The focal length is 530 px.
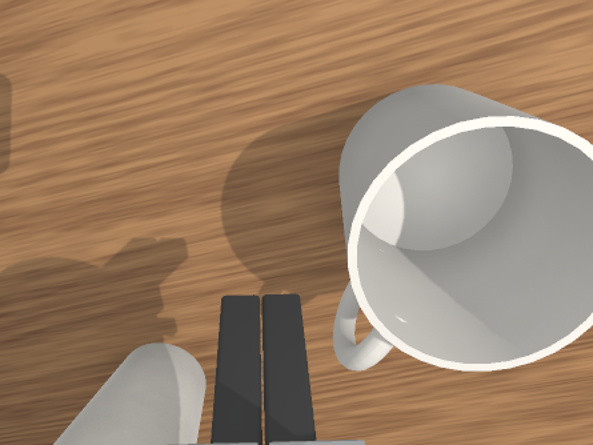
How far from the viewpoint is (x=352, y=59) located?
259mm

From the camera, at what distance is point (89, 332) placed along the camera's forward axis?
0.317m

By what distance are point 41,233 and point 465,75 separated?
0.241m

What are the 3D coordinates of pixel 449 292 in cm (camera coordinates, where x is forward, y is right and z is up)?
(23.8, 6.7, -3.1)

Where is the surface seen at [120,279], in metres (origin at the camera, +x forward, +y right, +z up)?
(0.304, -0.102, -0.033)

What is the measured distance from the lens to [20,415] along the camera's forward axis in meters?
0.341

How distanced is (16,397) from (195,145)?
0.210 m

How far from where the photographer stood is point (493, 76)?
0.259 meters

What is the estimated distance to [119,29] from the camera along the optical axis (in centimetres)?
25.9

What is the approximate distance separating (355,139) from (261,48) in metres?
0.065

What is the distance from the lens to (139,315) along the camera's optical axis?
31.1 cm

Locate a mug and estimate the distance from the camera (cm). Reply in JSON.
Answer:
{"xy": [475, 232], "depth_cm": 28.0}

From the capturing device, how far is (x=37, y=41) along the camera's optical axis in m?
0.262

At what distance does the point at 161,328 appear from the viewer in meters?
0.313
